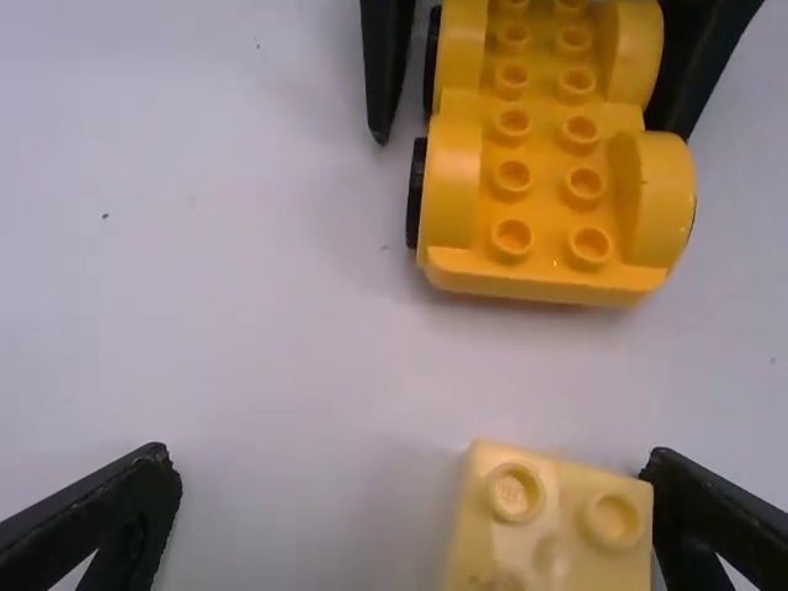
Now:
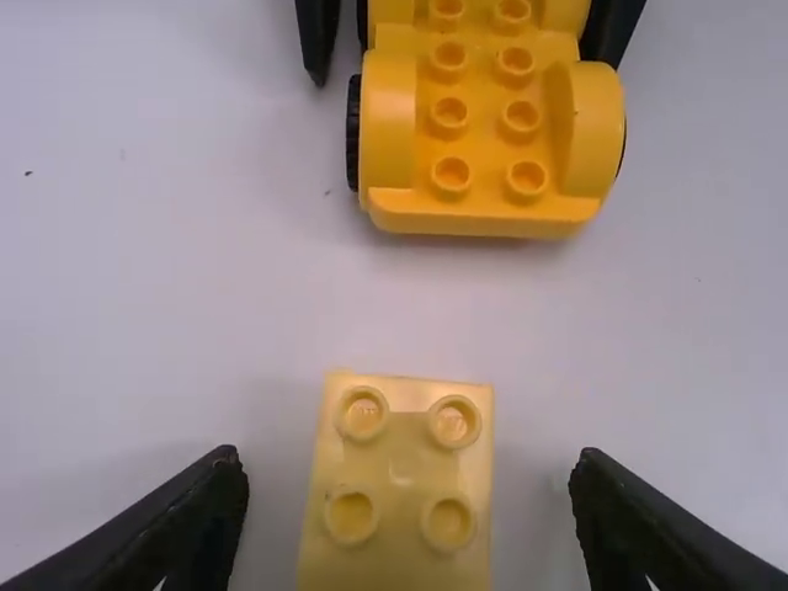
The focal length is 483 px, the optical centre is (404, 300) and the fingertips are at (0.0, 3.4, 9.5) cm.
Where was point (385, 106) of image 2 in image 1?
[449, 168]
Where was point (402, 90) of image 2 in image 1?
[466, 153]
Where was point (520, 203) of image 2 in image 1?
[582, 270]
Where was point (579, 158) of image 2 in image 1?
[646, 228]
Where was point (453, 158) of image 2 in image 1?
[515, 220]
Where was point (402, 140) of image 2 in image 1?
[464, 202]
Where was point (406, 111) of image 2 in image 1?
[470, 173]
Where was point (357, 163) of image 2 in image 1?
[418, 221]
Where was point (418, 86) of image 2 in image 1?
[482, 150]
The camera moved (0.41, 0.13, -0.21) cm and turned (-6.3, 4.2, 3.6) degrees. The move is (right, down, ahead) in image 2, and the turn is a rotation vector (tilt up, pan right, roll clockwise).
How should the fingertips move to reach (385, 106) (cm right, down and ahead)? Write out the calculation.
Same point in image 1: (449, 168)
Lens distortion: small
Without the rotation = (449, 168) rotated by (6.3, -4.2, -3.6) degrees = (404, 108)
Parallax in x = 404 - 385 = 19 px
Pixels from centre = 404 - 404 = 0 px
Depth = (focal length * move right - pixels from centre * move ahead) / parallax = (483 * 0.41 - 0 * (-0.21)) / 19 = (198.03 - 0) / 19 = 198.03 / 19 = 10.4 cm
Right of the camera = (x - centre x) * depth / focal length = (385 - 404) * 10.4 / 483 = -0.4 cm
Down from the camera = (y - centre y) * depth / focal length = (106 - 300) * 10.4 / 483 = -4.2 cm
Offset = (right, down, depth) - fingertips = (-0.4, -4.2, 10.4) - (0.0, 3.4, 9.5) = (-0.4, -7.6, 0.9) cm
Would the fingertips close on that exact spot? no
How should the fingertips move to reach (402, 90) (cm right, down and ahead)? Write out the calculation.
Same point in image 1: (466, 153)
Lens distortion: small
Without the rotation = (466, 153) rotated by (6.3, -4.2, -3.6) degrees = (421, 91)
Parallax in x = 421 - 402 = 19 px
Pixels from centre = 421 - 404 = 17 px
Depth = (focal length * move right - pixels from centre * move ahead) / parallax = (483 * 0.41 - 17 * (-0.21)) / 19 = (198.03 - (-3.57)) / 19 = 201.6 / 19 = 10.6 cm
Right of the camera = (x - centre x) * depth / focal length = (402 - 404) * 10.6 / 483 = 0.0 cm
Down from the camera = (y - centre y) * depth / focal length = (90 - 300) * 10.6 / 483 = -4.6 cm
Offset = (right, down, depth) - fingertips = (0.0, -4.6, 10.6) - (0.0, 3.4, 9.5) = (0.0, -8.0, 1.1) cm
Would the fingertips close on that exact spot? no
